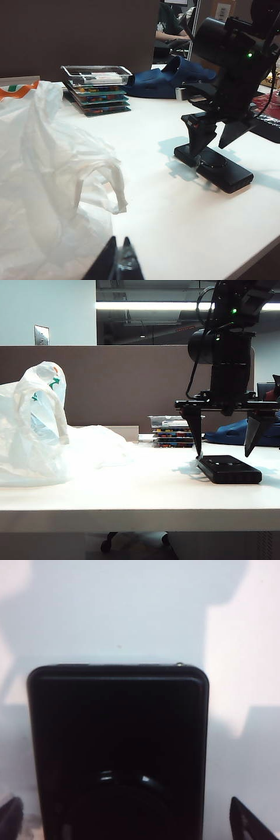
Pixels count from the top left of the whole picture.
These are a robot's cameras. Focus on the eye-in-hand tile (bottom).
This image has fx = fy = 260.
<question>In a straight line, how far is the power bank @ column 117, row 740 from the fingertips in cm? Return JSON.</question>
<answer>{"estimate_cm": 2.3}</answer>
